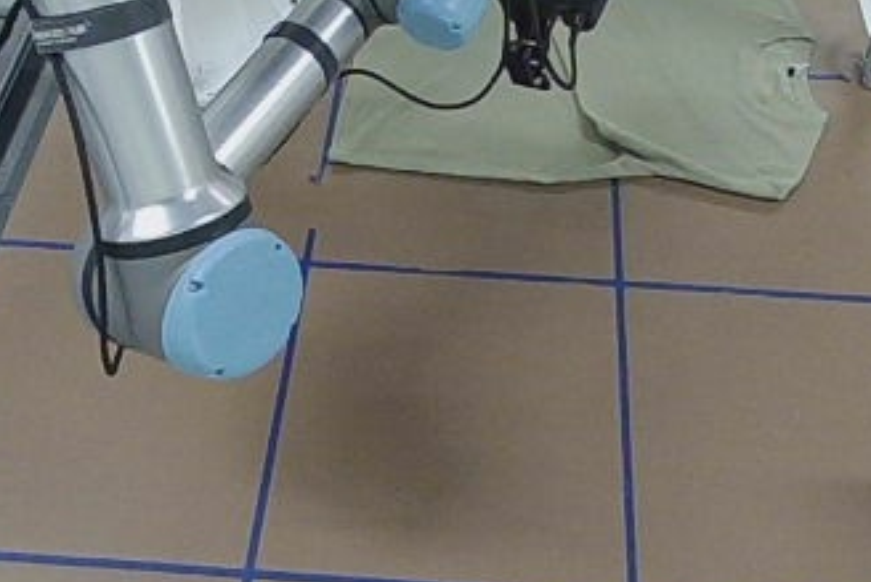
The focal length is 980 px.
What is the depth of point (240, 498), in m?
1.07
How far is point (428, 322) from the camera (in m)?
1.20
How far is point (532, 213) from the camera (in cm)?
130.0
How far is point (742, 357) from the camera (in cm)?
117.9
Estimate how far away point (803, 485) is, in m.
1.08
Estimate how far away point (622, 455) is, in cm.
110.0
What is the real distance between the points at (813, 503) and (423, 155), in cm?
66.0
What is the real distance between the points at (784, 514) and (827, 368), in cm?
20.3
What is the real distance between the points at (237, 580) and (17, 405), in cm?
34.4
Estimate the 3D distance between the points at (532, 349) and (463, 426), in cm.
13.5
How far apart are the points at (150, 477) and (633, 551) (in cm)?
53.1
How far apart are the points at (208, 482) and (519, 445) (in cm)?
34.8
